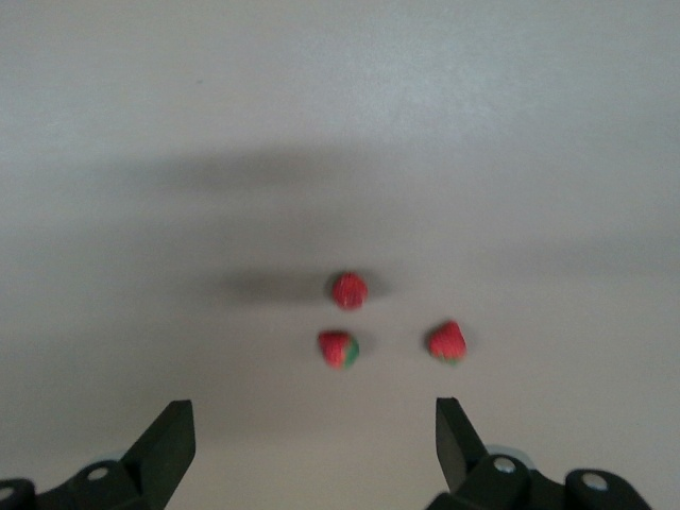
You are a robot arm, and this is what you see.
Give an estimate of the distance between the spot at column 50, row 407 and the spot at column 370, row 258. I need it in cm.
Roughly 35.1 centimeters
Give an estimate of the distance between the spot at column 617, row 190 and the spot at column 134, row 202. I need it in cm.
Roughly 39.6 centimeters
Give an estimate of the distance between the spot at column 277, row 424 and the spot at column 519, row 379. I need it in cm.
Roughly 23.6 centimeters
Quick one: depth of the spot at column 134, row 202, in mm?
Roughly 341 millimeters
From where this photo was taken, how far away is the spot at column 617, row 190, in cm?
Roughly 32.8 centimeters
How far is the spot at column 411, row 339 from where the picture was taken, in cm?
Roughly 37.4 centimeters
